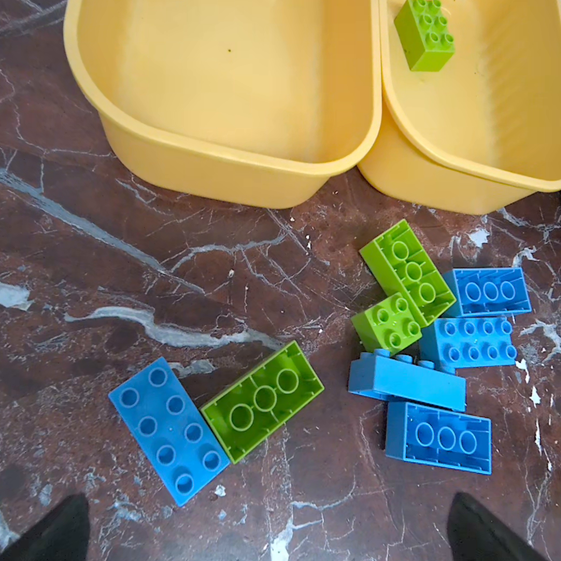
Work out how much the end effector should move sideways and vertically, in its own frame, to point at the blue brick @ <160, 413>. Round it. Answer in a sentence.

The alignment correction needed for the blue brick @ <160, 413> in the end effector's frame is 5 cm to the left and 4 cm down.

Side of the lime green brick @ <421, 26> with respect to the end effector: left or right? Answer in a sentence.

To bring the tool in line with the lime green brick @ <421, 26>, nudge it right.

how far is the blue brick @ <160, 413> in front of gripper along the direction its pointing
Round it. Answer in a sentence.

In the pointing direction, the distance still to close between the jaws and the blue brick @ <160, 413> is 8 cm.

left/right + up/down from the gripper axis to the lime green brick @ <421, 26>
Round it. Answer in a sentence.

In the gripper's own frame, pointing the fingers straight at the lime green brick @ <421, 26> calls for a shift of 13 cm to the right and 15 cm up.

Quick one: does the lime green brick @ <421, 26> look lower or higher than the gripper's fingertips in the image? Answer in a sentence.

The lime green brick @ <421, 26> is higher in the image.

